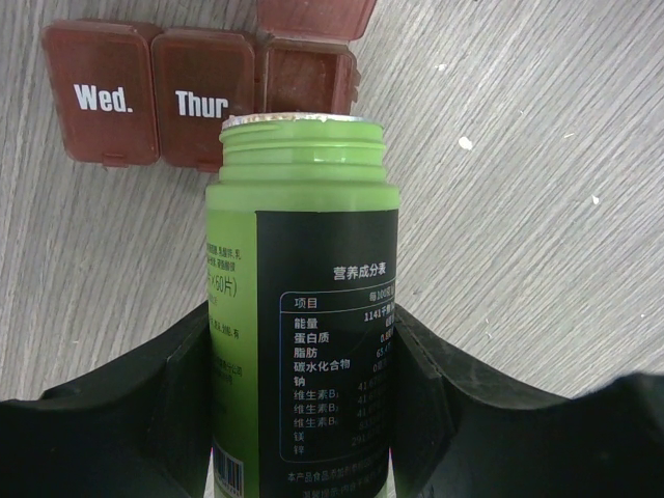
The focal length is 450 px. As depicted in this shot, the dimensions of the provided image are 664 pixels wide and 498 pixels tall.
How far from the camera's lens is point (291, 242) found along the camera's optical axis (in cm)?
9.3

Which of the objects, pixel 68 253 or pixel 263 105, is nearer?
pixel 263 105

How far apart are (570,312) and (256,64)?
182mm

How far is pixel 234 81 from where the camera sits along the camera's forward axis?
0.407 ft

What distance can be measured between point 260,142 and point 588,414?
0.079m

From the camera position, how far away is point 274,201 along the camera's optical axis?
92mm

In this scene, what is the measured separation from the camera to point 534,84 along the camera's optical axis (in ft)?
0.507

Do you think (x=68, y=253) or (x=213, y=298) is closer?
(x=213, y=298)

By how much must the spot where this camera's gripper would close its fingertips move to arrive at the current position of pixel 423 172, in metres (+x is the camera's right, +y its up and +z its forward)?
(0.045, 0.047, 0.021)

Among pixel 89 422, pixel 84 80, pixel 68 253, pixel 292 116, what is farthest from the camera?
pixel 68 253

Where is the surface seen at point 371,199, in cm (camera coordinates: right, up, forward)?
(0.8, 1.1, 9.8)

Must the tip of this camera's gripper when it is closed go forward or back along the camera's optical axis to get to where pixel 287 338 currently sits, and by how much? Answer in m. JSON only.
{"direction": "back", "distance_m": 0.053}

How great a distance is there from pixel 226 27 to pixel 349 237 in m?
0.086

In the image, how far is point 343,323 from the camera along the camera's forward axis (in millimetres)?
98

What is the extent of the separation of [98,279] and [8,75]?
84 mm

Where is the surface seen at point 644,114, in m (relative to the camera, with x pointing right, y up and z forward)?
(0.111, 0.048, 0.164)

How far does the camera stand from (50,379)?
0.218m

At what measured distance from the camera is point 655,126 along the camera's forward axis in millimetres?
167

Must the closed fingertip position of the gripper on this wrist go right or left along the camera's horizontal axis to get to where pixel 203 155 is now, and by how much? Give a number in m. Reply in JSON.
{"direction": "left", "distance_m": 0.028}

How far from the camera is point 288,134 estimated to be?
93mm

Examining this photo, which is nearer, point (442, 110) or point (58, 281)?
point (442, 110)

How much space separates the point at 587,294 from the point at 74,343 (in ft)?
0.791

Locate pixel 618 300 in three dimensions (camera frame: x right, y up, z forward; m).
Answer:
(0.133, -0.024, 0.215)

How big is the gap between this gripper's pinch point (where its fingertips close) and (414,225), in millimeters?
62

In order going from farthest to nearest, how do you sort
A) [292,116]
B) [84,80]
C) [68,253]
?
[68,253] > [84,80] > [292,116]

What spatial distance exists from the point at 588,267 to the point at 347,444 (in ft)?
0.618

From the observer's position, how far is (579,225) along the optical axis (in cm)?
18.9
